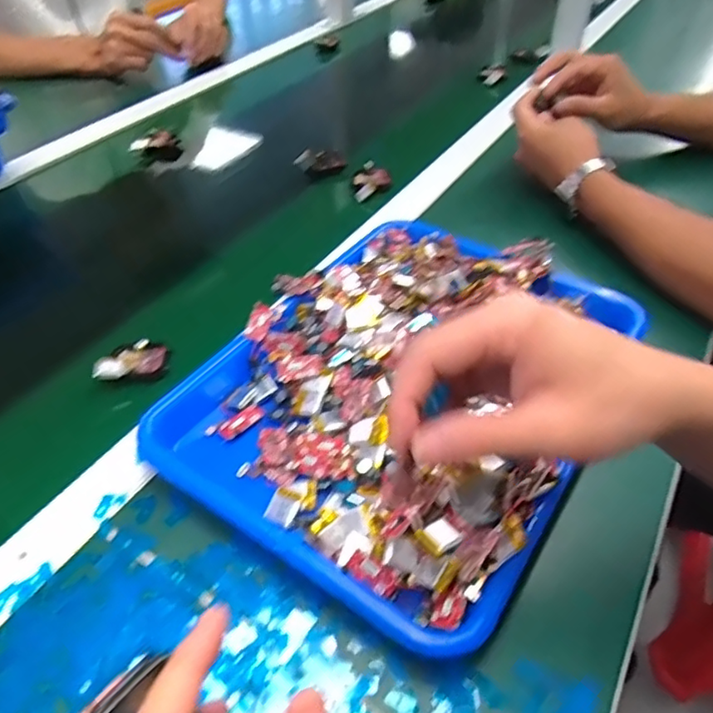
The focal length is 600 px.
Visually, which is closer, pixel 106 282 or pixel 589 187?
pixel 589 187

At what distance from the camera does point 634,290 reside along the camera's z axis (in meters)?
0.57

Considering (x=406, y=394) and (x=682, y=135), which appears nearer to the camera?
(x=406, y=394)

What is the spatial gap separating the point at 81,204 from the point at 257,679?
3.747 ft

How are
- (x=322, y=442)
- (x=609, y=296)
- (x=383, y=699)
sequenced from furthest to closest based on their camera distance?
(x=609, y=296) > (x=322, y=442) > (x=383, y=699)

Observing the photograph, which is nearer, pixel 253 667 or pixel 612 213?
pixel 253 667

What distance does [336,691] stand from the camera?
307 millimetres

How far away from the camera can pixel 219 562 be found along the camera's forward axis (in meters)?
0.35

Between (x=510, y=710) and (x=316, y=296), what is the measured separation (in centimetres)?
30.7

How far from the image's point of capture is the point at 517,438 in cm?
24.2

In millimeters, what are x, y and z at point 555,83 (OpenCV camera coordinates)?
(225, -308, 673)

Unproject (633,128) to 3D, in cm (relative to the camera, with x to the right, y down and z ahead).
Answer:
(33.2, -27.3, 71.4)

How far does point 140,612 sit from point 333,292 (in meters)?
0.26

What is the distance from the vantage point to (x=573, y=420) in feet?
0.78

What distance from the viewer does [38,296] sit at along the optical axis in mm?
1047

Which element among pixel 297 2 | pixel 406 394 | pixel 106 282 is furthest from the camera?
pixel 106 282

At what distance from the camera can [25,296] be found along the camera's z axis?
103.5 centimetres

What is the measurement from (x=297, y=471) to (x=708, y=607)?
840mm

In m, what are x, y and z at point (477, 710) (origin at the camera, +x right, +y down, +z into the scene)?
(0.061, 0.179, 0.301)

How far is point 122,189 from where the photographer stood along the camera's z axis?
4.087 ft

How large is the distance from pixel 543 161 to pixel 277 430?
410mm

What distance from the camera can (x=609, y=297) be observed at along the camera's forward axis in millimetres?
481

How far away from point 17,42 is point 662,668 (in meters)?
1.38
